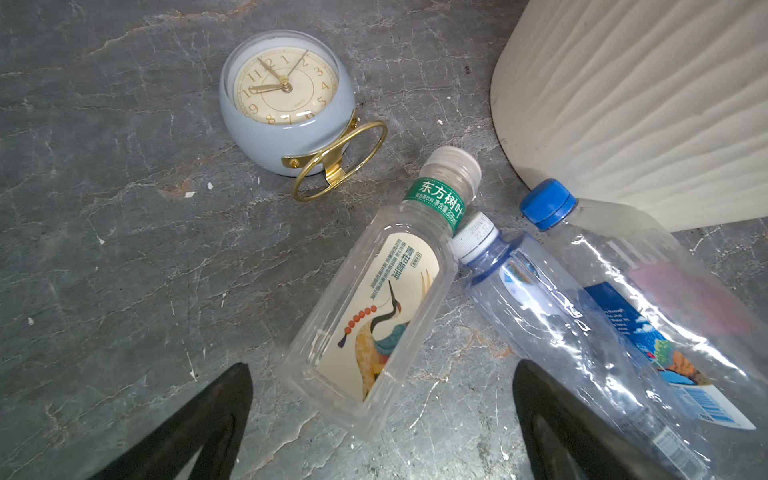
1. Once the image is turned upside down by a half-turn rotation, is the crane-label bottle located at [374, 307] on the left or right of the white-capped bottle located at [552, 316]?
right
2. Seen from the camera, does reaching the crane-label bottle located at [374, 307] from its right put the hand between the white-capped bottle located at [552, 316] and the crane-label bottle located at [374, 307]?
yes
